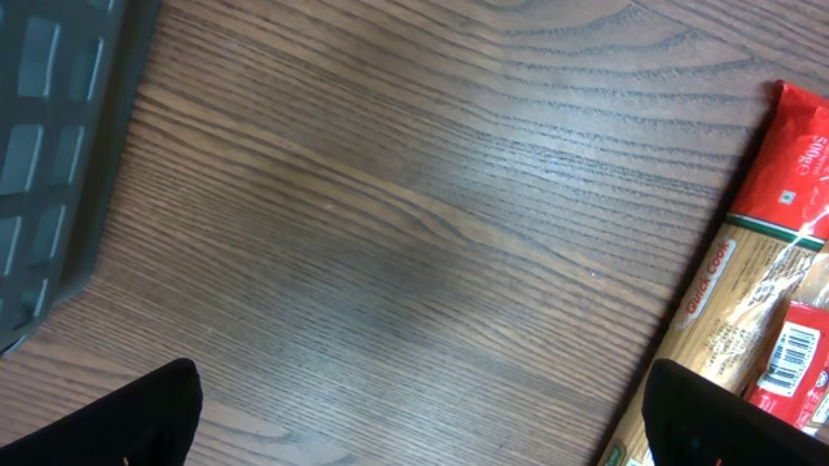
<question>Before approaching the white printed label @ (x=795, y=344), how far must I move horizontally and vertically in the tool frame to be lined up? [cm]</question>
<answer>right by 17.0; down by 5.4</answer>
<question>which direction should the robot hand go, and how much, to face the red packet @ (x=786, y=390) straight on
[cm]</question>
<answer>right by 16.8; down by 7.4</answer>
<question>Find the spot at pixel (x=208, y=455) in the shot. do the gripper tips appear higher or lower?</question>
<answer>higher</answer>
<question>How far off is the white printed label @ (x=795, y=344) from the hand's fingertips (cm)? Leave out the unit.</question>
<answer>19.4</answer>
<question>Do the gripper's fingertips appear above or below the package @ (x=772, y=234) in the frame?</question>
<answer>below</answer>
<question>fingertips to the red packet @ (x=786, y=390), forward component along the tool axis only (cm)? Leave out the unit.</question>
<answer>6.8</answer>
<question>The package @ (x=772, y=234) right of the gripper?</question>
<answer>yes</answer>
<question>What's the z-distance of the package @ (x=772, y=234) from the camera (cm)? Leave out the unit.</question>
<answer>19.6</answer>
